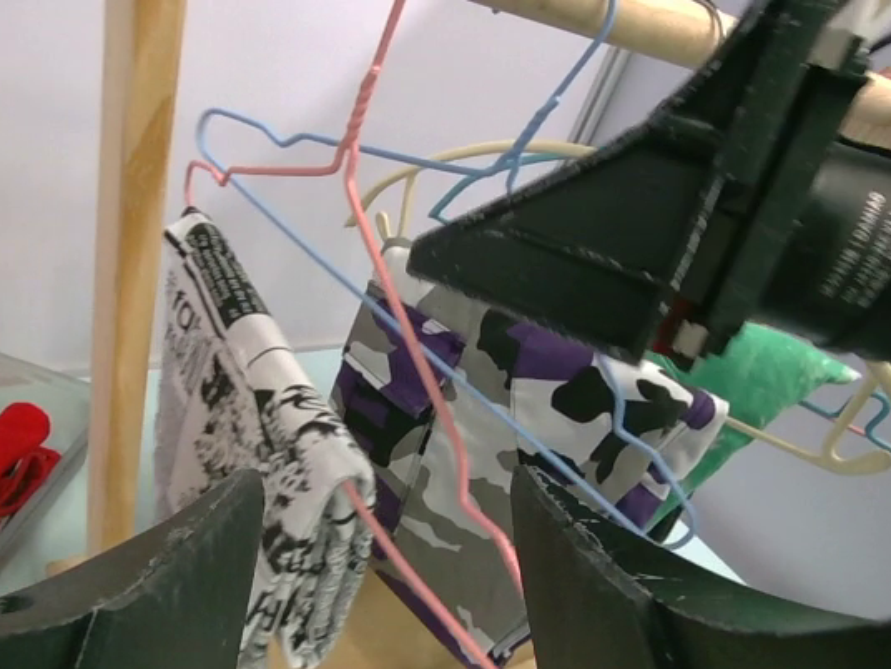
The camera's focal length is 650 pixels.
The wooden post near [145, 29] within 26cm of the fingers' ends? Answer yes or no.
Yes.

